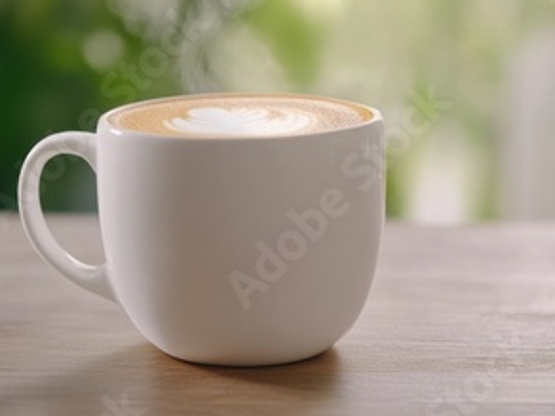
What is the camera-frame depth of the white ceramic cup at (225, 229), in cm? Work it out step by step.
Edges: (18, 213), (385, 213)
Physical span across the line of sight ≈ 11.7 cm
Span in pixels = 385 - 18 = 367 px
Focal length ≈ 1990 px
Depth = focal length × physical span / span in pixels = 1990 × 11.7 / 367 = 63.4 cm
